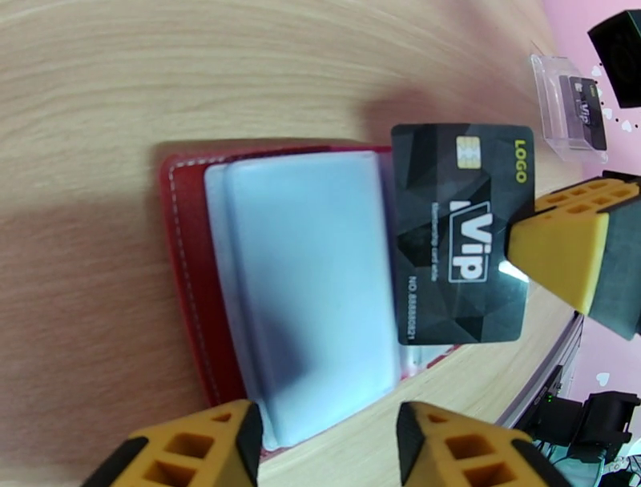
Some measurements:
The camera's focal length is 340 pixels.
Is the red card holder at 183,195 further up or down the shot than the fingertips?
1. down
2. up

2

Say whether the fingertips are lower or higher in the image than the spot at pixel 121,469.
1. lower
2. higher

2

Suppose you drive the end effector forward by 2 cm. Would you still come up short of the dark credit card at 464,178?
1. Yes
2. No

1

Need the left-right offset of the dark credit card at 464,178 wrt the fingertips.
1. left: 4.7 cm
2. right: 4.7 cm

2

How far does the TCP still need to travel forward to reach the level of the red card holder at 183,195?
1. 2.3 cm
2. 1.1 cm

1

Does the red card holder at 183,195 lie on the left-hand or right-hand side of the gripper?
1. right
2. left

2

